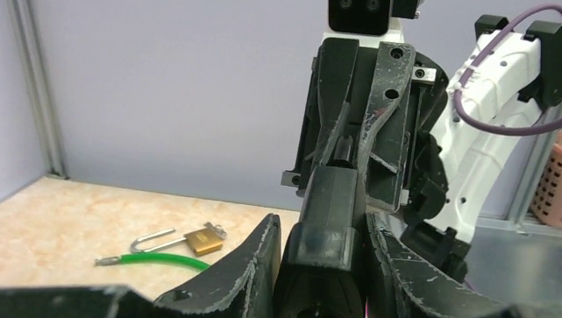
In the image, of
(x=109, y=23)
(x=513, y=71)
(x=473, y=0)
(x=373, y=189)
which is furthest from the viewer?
(x=109, y=23)

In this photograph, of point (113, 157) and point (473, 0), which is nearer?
point (473, 0)

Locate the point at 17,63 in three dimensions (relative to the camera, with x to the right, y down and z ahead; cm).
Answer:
(-50.0, -18.2, 78.6)

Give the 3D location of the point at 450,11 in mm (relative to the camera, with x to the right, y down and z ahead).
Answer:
(295, -257, 639)

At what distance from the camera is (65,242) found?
65.3 centimetres

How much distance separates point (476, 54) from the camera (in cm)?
40.4

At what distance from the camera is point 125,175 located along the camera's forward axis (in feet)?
2.924

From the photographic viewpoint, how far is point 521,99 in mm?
420

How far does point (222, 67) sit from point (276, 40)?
0.119 meters

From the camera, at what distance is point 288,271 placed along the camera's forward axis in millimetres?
107

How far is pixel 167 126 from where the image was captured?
0.822 m

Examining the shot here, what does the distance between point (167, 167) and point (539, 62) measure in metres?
0.722

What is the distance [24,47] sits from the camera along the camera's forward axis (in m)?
0.787

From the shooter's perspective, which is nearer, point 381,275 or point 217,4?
point 381,275

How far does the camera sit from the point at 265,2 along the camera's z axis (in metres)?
0.683

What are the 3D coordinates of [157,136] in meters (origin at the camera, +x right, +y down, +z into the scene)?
(-0.258, -0.047, 0.835)

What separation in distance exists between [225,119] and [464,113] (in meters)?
0.520

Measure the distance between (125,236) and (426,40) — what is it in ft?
2.068

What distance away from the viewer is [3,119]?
30.39 inches

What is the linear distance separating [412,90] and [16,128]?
0.826 meters

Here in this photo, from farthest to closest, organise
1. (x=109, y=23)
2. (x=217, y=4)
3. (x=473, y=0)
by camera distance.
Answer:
1. (x=109, y=23)
2. (x=217, y=4)
3. (x=473, y=0)

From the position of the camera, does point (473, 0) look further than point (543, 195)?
No
